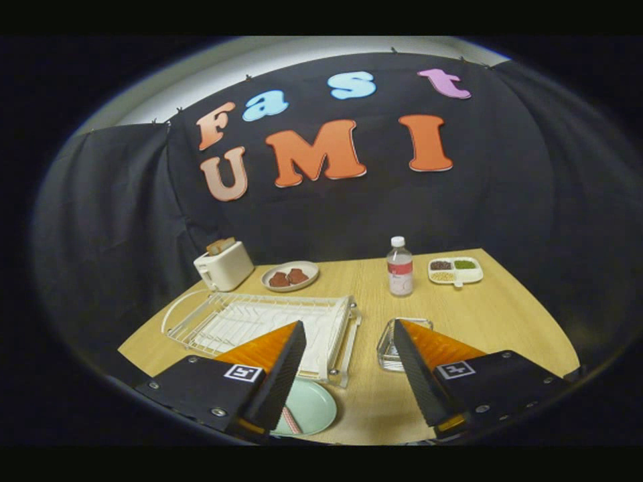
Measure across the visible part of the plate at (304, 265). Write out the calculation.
True span ≈ 19.4 cm
Opposite edges: (262, 283), (318, 269)
Span in pixels = √((318 − 262)² + (283 − 269)²) = 58 px
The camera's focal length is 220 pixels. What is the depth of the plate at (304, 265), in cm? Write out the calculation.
Distance = focal length × true span ÷ span in pixels = 220 × 19.4 ÷ 58 = 73.6 cm
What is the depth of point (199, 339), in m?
0.420
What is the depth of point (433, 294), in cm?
50.2
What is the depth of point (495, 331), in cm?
33.0
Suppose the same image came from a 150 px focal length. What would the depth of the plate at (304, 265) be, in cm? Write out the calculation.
Distance = focal length × true span ÷ span in pixels = 150 × 19.4 ÷ 58 = 50.2 cm
